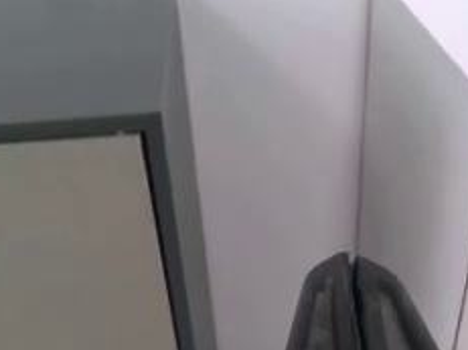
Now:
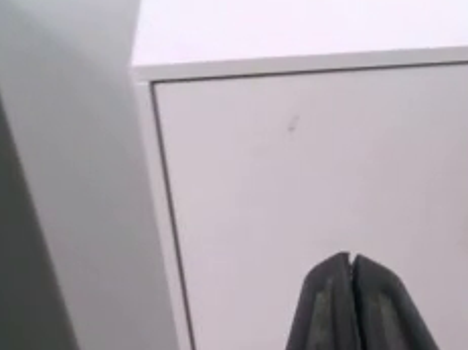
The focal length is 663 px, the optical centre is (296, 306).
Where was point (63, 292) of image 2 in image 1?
[219, 317]
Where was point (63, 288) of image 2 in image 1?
[219, 313]
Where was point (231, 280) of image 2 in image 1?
out of view
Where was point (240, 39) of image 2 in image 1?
out of view
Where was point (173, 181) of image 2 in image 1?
out of view
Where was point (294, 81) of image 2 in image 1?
out of view
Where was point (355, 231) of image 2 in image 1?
out of view
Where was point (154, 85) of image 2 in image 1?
out of view
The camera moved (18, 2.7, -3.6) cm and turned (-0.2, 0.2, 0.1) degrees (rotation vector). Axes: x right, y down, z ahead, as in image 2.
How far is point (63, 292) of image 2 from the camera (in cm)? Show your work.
In image 1: (219, 317)
Lens distortion: small
Corrected for the turn = (219, 317) rotated by (0.2, -0.2, -0.1) degrees = (217, 315)
Shift in x = 217 − 63 = 154 px
Pixels from centre = 217 − 296 = -79 px
Depth = (focal length × move right − pixels from centre × move ahead) / shift = (663 × 18 − (-79) × (-3.6)) / 154 = (11934 − 284.4) / 154 = 11649.6 / 154 = 75.6 cm
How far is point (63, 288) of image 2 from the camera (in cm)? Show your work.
In image 1: (219, 313)
Lens distortion: small
Corrected for the turn = (219, 313) rotated by (0.2, -0.2, -0.1) degrees = (217, 311)
Shift in x = 217 − 63 = 154 px
Pixels from centre = 217 − 296 = -79 px
Depth = (focal length × move right − pixels from centre × move ahead) / shift = (663 × 18 − (-79) × (-3.6)) / 154 = (11934 − 284.4) / 154 = 11649.6 / 154 = 75.6 cm
